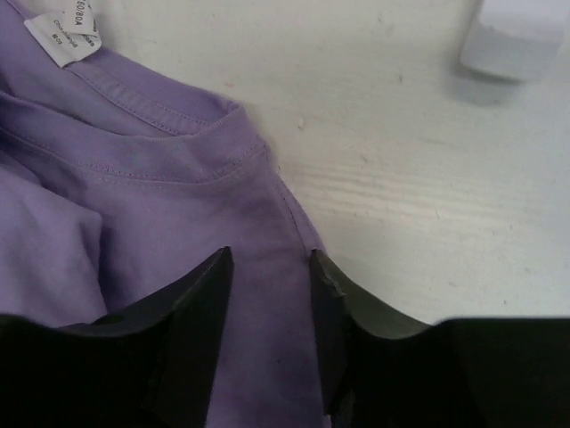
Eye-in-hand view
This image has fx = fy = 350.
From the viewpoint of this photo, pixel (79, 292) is 13.5 cm away.
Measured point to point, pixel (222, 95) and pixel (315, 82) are 4.5 cm apart.
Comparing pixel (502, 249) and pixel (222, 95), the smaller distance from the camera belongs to pixel (502, 249).
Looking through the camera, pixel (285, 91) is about 16.2 cm away.
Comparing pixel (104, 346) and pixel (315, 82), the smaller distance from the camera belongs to pixel (104, 346).
